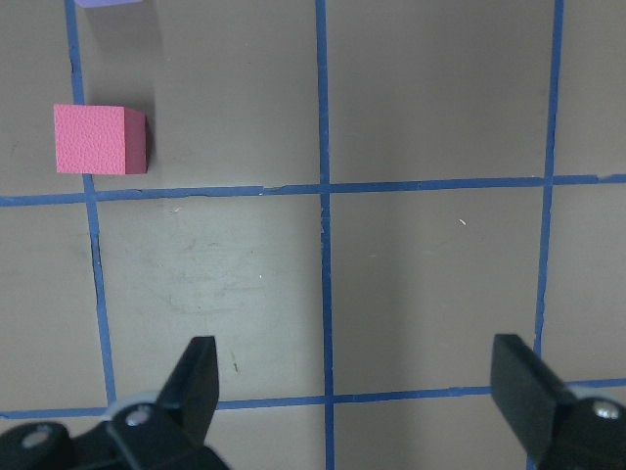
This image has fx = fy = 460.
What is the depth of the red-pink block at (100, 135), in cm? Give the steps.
True size ≈ 5.8 cm
Edges: (100, 106), (100, 173)
Size in pixels = 173 − 106 = 67 px
Depth = focal length × true size ÷ size in pixels = 460 × 5.8 ÷ 67 = 39.8 cm
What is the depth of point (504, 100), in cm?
47.2
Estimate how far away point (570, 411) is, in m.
0.10
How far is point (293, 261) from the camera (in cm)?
48.8
